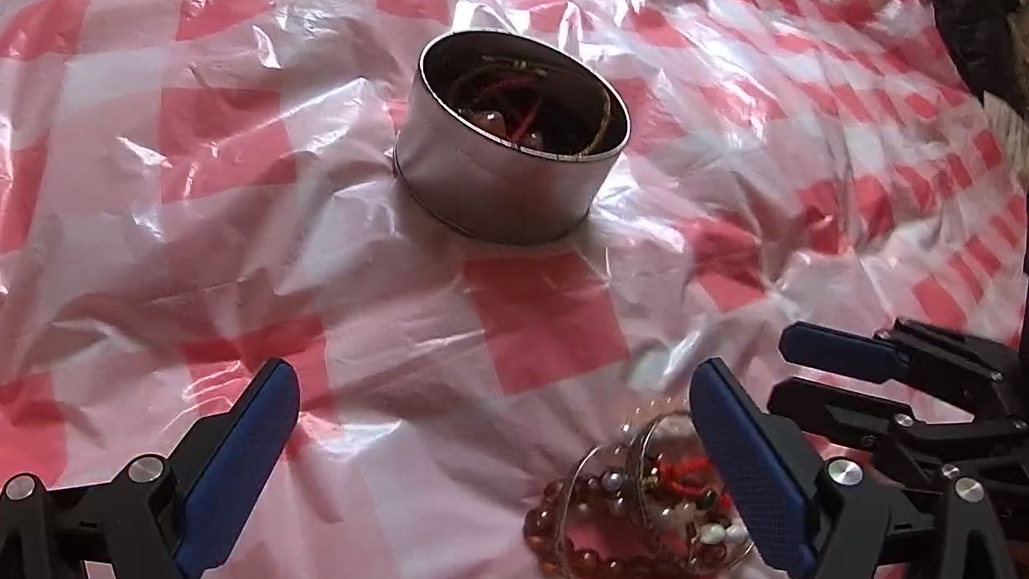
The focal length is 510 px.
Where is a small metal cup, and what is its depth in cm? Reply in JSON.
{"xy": [493, 190], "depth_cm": 19.8}
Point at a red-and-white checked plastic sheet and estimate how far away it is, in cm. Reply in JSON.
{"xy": [116, 123], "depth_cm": 16.5}
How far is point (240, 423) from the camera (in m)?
0.084
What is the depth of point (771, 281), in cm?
25.4
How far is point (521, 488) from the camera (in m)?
0.163
